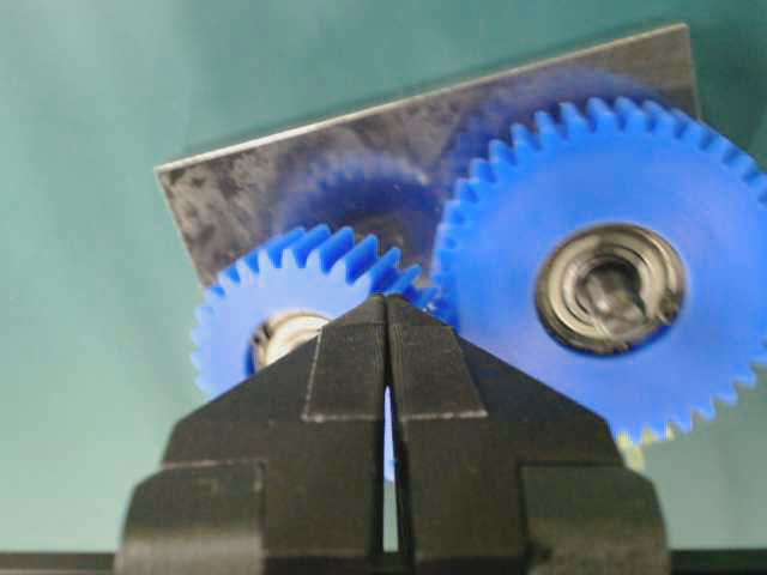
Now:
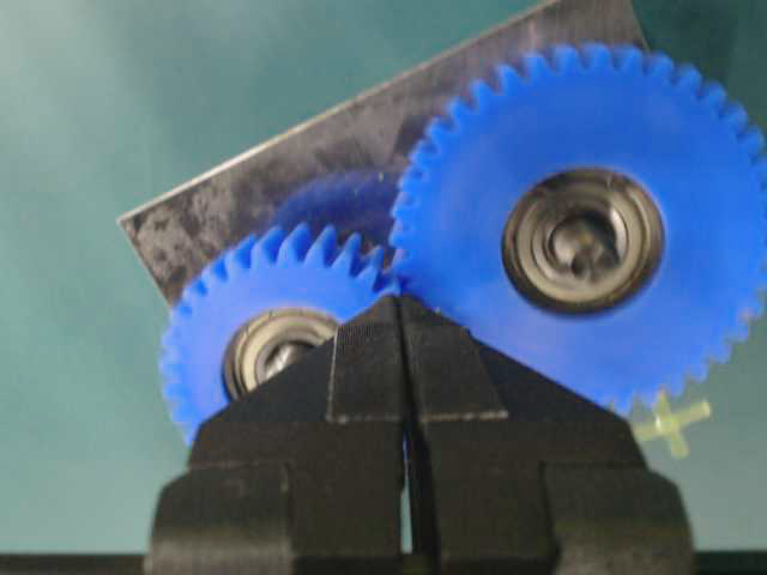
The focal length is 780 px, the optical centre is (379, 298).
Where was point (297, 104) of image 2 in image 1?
[351, 85]
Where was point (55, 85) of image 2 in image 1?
[109, 20]
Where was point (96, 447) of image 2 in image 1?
[93, 373]
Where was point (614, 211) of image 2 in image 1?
[647, 267]
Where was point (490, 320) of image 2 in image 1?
[511, 345]
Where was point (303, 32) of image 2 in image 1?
[370, 16]
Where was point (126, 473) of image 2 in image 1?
[119, 402]
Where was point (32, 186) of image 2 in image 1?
[69, 115]
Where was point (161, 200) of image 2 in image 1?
[201, 159]
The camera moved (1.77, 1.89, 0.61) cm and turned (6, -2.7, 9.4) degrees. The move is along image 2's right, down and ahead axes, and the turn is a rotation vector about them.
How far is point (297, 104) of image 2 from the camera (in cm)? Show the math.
Match in image 1: (351, 85)
Lens distortion: small
Corrected for the turn = (351, 85) rotated by (-6, 2.7, -9.4) degrees = (361, 175)
Parallax in y = 175 - 104 = 71 px
Pixels from centre = 175 - 298 = -123 px
Depth = (focal length × move down - pixels from centre × move ahead) / parallax = (780 × 1.89 - (-123) × 0.61) / 71 = (1474.2 - (-75.03)) / 71 = 1549.23 / 71 = 21.8 cm
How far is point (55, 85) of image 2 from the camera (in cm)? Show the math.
Match in image 1: (109, 20)
Lens distortion: small
Corrected for the turn = (109, 20) rotated by (-6, 2.7, -9.4) degrees = (123, 155)
Parallax in y = 155 - 85 = 70 px
Pixels from centre = 155 - 298 = -143 px
Depth = (focal length × move down - pixels from centre × move ahead) / parallax = (780 × 1.89 - (-143) × 0.61) / 70 = (1474.2 - (-87.23)) / 70 = 1561.43 / 70 = 22.3 cm
